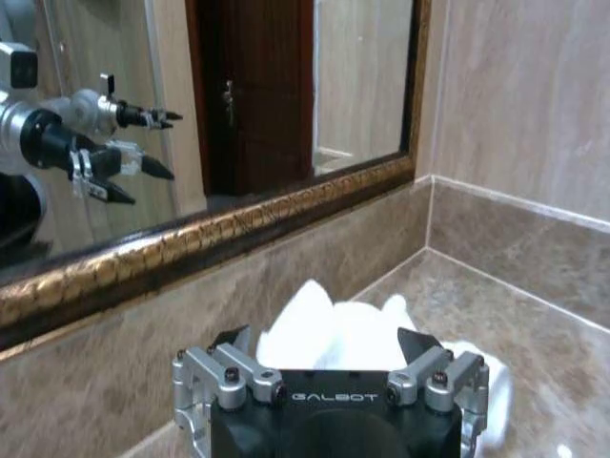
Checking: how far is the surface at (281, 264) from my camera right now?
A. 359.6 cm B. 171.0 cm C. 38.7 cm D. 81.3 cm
C. 38.7 cm
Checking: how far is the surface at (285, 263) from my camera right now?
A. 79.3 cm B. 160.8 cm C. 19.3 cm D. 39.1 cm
D. 39.1 cm
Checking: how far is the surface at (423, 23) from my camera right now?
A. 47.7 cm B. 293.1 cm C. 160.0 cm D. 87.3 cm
A. 47.7 cm
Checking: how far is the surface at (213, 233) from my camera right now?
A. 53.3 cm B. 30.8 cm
B. 30.8 cm
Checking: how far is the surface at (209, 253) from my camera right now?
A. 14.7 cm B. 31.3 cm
B. 31.3 cm
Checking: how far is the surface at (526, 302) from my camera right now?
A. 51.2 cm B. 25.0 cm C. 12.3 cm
A. 51.2 cm
